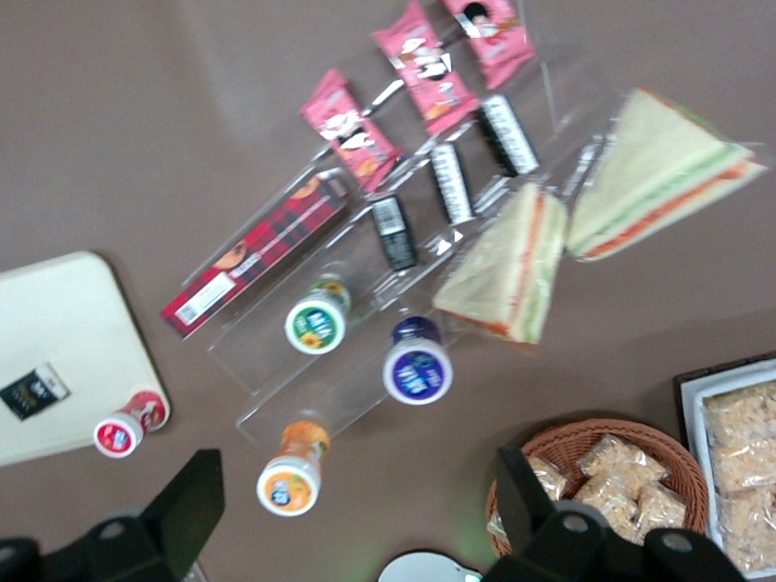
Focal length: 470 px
Should the gripper translate right or left in the image frame to decrease separation from the blue-capped jar?
[A] left [B] right
B
Tell me: right or left, which direction moves the gripper away from the sandwich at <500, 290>?
[A] right [B] left
B
Using the wrist camera's axes, express the position of the small black packet at <394, 233> relative to the sandwich at <500, 290> as left/right, up/down and forward/back distances.
[A] 80 mm to the left; 55 mm down; 90 mm forward [B] 80 mm to the right; 55 mm up; 90 mm forward [C] 80 mm to the left; 55 mm up; 90 mm forward [D] 80 mm to the right; 55 mm down; 90 mm forward
C
If the camera-carrying gripper advances 100 mm, do the fingertips travel past the point even with the blue-capped jar?
[A] Yes [B] No
B
To get to the blue-capped jar, does the small black packet need to travel up or down in the frame?
[A] down [B] up
A
